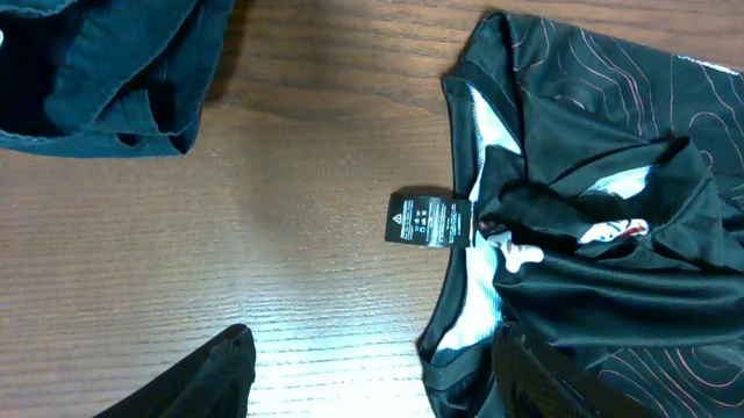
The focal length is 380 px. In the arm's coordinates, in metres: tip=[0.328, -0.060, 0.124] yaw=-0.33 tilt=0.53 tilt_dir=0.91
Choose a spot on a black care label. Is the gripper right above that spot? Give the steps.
Black care label: at (430, 221)
Where the gripper would land: (331, 275)
Offset right in the image ≈ 0.060 m
Offset up in the image ≈ 0.033 m
Image right, in the arm's axes = (cos(yaw), sin(yaw)) = (cos(-0.33), sin(-0.33)) = (0.946, -0.324)
Image up, in the arm's axes = (-sin(yaw), cos(yaw)) = (0.324, 0.946)
Move = offset right × image right + offset up × image up = 0.060 × (0.946, -0.324) + 0.033 × (0.324, 0.946) = (0.067, 0.012) m
New position = tip + move = (0.328, -0.060) + (0.067, 0.012) = (0.395, -0.048) m
Length of the move = √(0.067² + 0.012²) = 0.068 m
Lined up (within 0.02 m)? 0.068 ≥ 0.02, so no
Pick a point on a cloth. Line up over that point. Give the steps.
Cloth: at (109, 59)
Where the gripper would land: (331, 275)
Offset right in the image ≈ -0.097 m
Offset up in the image ≈ 0.098 m
Image right, in the arm's axes = (cos(yaw), sin(yaw)) = (cos(-0.33), sin(-0.33)) = (0.946, -0.324)
Image up, in the arm's axes = (-sin(yaw), cos(yaw)) = (0.324, 0.946)
Move = offset right × image right + offset up × image up = -0.097 × (0.946, -0.324) + 0.098 × (0.324, 0.946) = (-0.060, 0.124) m
New position = tip + move = (0.328, -0.060) + (-0.060, 0.124) = (0.268, 0.064) m
Length of the move = √((-0.060)² + 0.124²) = 0.138 m
Already lined up (within 0.02 m)? 0.138 ≥ 0.02, so no
